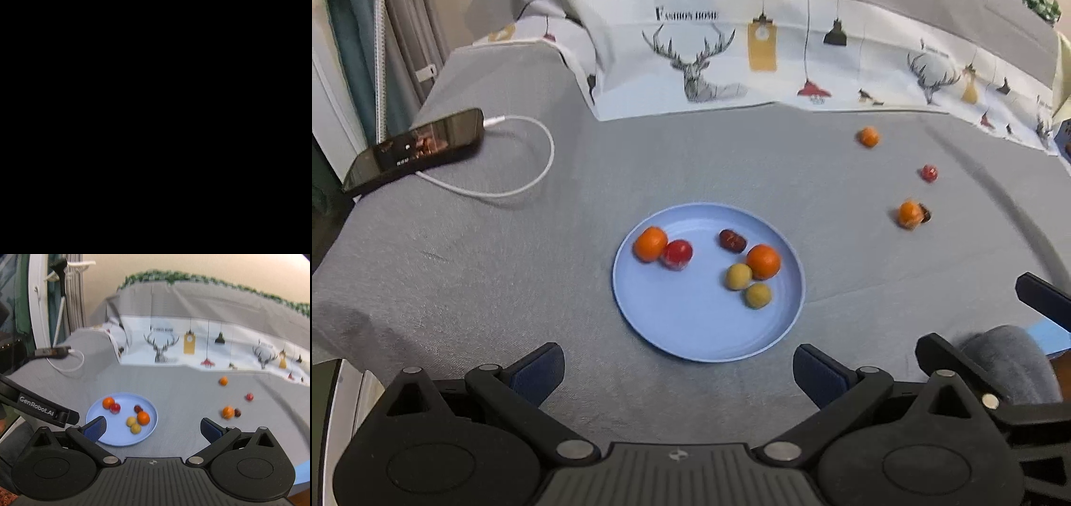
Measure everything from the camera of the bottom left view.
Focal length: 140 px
Q: Would you say the light blue plate seen at (119, 438) or the red fruit seen at (249, 397) is farther from the camera?
Options: the light blue plate | the red fruit
A: the red fruit
Q: Is the date seen at (237, 412) out past 20 cm from the camera?
Options: No | Yes
A: Yes
Q: Could you figure out which of point (185, 299) and point (144, 454) is farther away?
Options: point (144, 454) | point (185, 299)
A: point (185, 299)
Q: How far is the light blue plate seen at (119, 438) from the date seen at (237, 412)?
Options: 65.4 cm | 118.6 cm | 36.0 cm
A: 36.0 cm
Q: Please report the distance between the lens and point (138, 368).
Options: 296.2 cm | 109.4 cm | 66.5 cm | 180.0 cm
A: 66.5 cm
Q: how far apart point (194, 293) and the red fruit seen at (249, 397)
Options: 57.7 cm | 227.6 cm | 114.6 cm
A: 57.7 cm
Q: How far does point (91, 294) lie from the point of view of this shot?
Options: 90.8 cm | 181.3 cm
A: 90.8 cm
